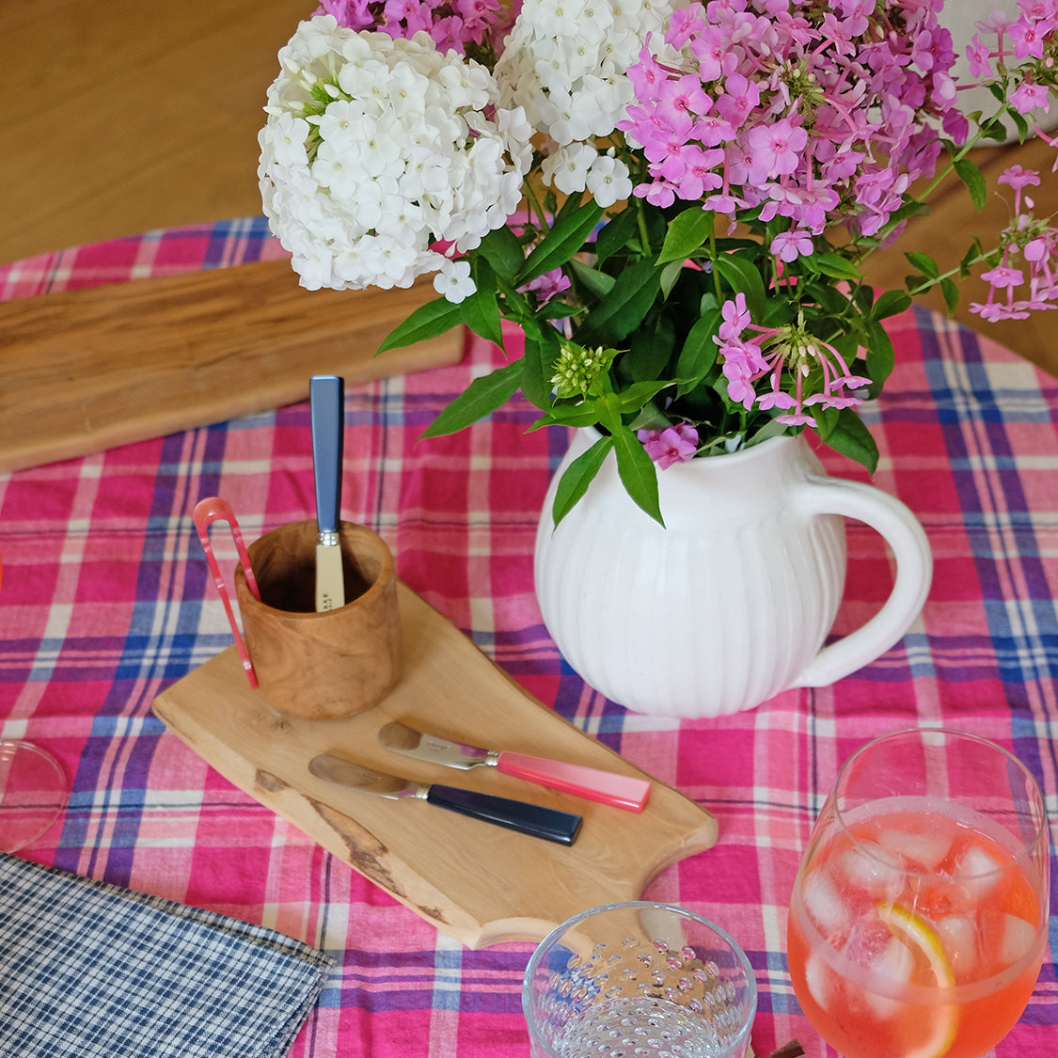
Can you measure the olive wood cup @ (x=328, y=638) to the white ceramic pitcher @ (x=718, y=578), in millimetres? Approximately 186 mm.
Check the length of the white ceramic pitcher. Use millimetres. Approximately 186 mm.
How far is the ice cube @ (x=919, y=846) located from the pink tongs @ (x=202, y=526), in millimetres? Approximately 363 mm.
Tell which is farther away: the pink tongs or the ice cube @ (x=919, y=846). The pink tongs.
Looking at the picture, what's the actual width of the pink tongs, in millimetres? Approximately 18 mm.
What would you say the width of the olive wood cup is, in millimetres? Approximately 76 mm.
